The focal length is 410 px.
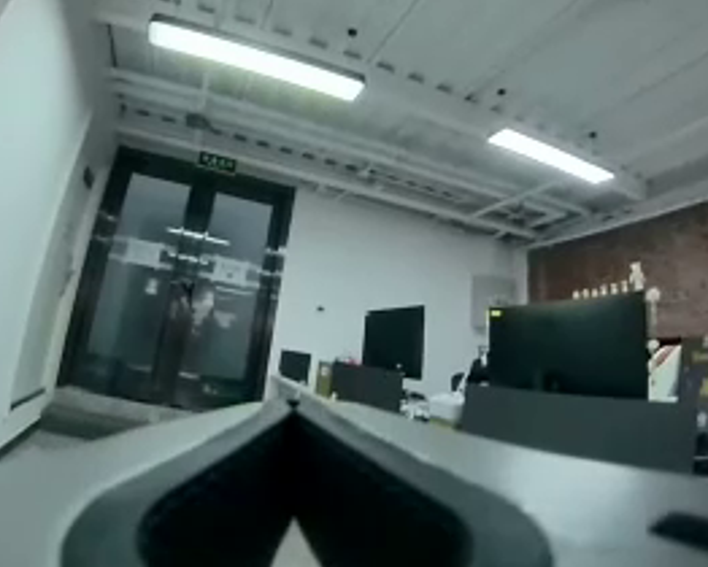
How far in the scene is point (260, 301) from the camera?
3.71m

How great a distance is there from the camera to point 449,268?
14.947 ft

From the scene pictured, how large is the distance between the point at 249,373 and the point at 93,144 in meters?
2.35

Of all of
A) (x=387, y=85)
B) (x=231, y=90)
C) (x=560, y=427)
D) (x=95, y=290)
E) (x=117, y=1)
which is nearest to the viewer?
(x=560, y=427)

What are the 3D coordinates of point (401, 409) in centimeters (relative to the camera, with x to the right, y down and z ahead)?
(21.3, 56.1, 183.5)

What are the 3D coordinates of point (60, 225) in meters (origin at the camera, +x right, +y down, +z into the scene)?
(-1.930, -0.324, 2.270)

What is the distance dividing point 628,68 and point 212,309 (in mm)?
3637

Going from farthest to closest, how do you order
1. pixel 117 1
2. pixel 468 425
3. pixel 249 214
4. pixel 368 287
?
pixel 368 287
pixel 249 214
pixel 117 1
pixel 468 425

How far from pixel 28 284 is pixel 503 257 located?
186.19 inches

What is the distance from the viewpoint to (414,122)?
9.724 feet

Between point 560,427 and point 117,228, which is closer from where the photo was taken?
point 560,427

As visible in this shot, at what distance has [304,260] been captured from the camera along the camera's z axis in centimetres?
388.3

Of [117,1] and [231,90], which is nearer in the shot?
[117,1]

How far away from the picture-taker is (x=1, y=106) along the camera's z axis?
1125 mm

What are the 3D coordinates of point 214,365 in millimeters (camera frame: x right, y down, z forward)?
(-1209, 755, 3500)

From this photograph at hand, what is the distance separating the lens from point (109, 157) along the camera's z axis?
299.2cm

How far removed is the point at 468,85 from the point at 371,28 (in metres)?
0.81

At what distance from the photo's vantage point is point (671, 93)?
222.2 centimetres

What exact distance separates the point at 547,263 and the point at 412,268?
1706mm

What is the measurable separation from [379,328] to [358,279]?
1.83m

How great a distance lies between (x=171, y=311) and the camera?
11.008 feet

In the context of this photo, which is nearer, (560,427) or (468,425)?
(560,427)

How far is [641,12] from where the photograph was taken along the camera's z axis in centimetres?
164.0
